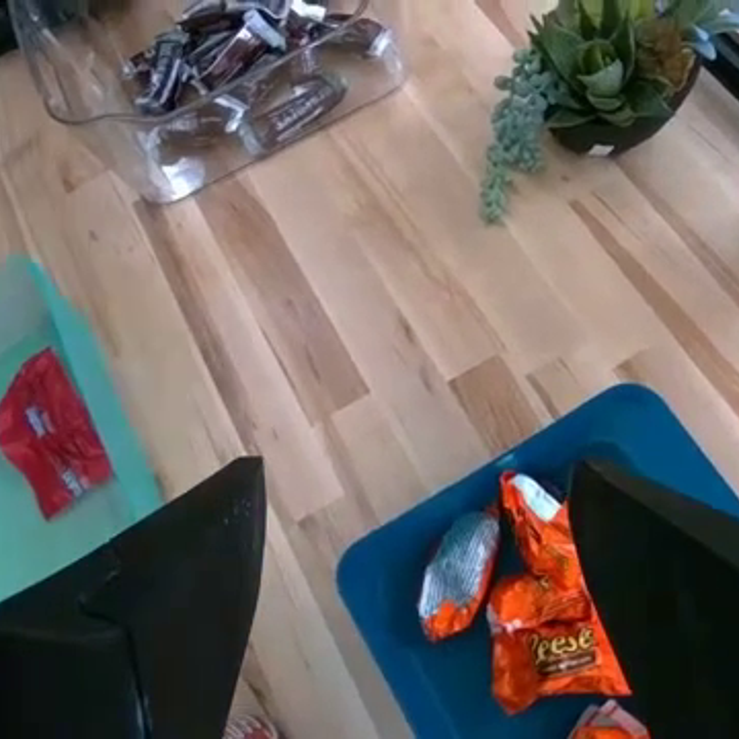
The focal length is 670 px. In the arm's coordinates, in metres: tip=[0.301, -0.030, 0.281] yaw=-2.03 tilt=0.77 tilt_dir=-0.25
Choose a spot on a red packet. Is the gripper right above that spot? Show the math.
Red packet: at (44, 428)
Going straight down, the gripper lands at: (482, 592)
Error right in the image ~ -0.282 m
Error up in the image ~ 0.106 m
Image right, in the arm's axes = (cos(yaw), sin(yaw)) = (cos(-2.03), sin(-2.03)) = (-0.443, -0.896)
Image up, in the arm's axes = (-sin(yaw), cos(yaw)) = (0.896, -0.443)
Move = error right * image right + error up * image up = -0.282 * (-0.443, -0.896) + 0.106 * (0.896, -0.443) = (0.220, 0.206) m
Goal = tip + move = (0.301, -0.030) + (0.220, 0.206) = (0.521, 0.176) m
Distance to move = sqrt(0.220**2 + 0.206**2) = 0.301 m
Lined up (within 0.02 m)? 0.301 >= 0.02, so no
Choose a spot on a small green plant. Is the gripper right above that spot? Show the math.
Small green plant: at (604, 64)
Going straight down, the gripper lands at: (482, 592)
Error right in the image ~ 0.086 m
Error up in the image ~ 0.269 m
Image right, in the arm's axes = (cos(yaw), sin(yaw)) = (cos(-2.03), sin(-2.03)) = (-0.443, -0.896)
Image up, in the arm's axes = (-sin(yaw), cos(yaw)) = (0.896, -0.443)
Move = error right * image right + error up * image up = 0.086 * (-0.443, -0.896) + 0.269 * (0.896, -0.443) = (0.203, -0.196) m
Goal = tip + move = (0.301, -0.030) + (0.203, -0.196) = (0.504, -0.226) m
Distance to move = sqrt(0.203**2 + (-0.196)**2) = 0.282 m
Lined up (within 0.02 m)? 0.282 >= 0.02, so no
